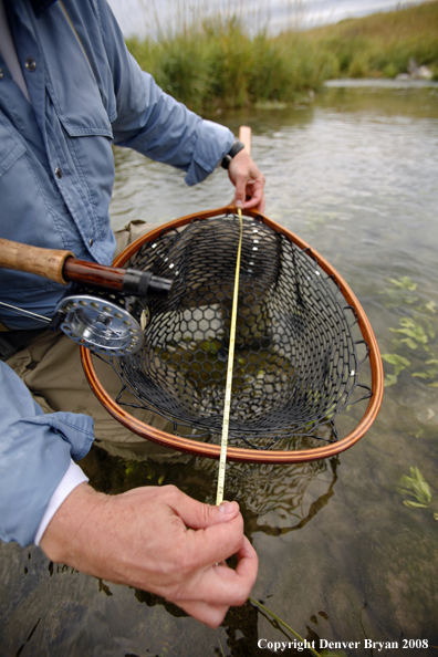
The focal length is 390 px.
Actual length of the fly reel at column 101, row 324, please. It's 8.5 centimetres long.
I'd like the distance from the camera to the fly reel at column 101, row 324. Roughly 38.8 centimetres from the viewpoint.
